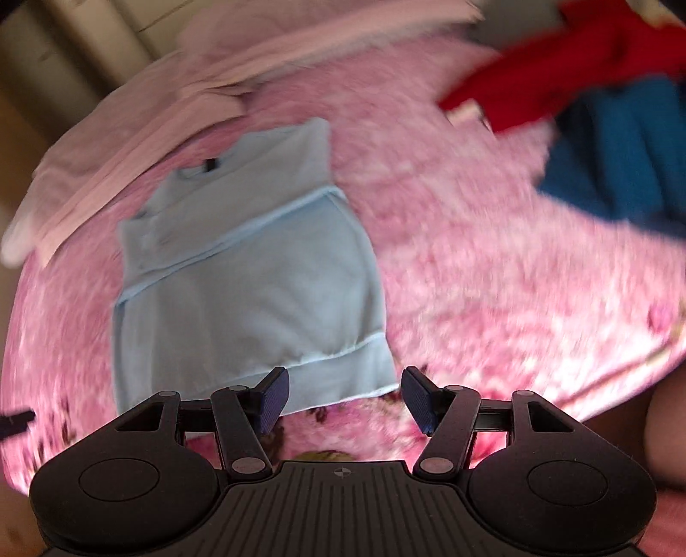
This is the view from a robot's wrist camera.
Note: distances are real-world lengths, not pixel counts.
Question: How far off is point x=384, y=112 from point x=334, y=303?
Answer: approx. 404 millimeters

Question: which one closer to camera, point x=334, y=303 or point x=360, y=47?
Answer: point x=334, y=303

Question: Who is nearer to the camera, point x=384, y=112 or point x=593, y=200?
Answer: point x=593, y=200

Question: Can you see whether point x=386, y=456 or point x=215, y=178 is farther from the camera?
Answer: point x=215, y=178

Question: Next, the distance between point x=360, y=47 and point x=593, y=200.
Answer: approx. 646 millimeters

